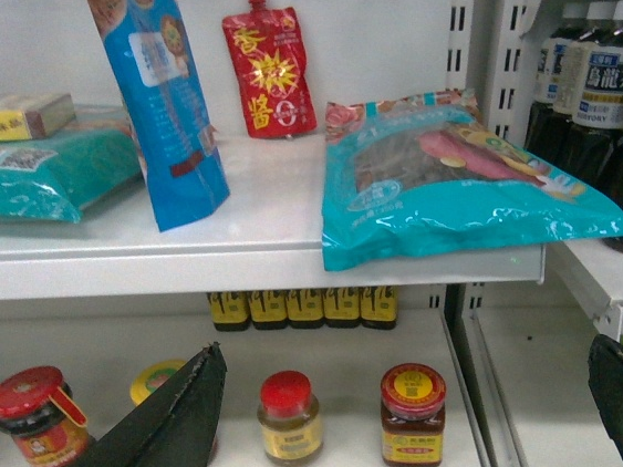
**Question:** Left/right offset of the colourful snack packet at pixel column 138, row 22 with respect to the end effector?
**Answer:** Approximately 6.2 in left.

**Question:** how far in front of the tool tip is the colourful snack packet at pixel column 138, row 22, along the approach
**Answer:** 10.4 in more.

**Question:** How far do I need to slide sideways to line up with the teal snack packet at pixel column 422, row 183?
**Answer:** That's 1.4 in right.

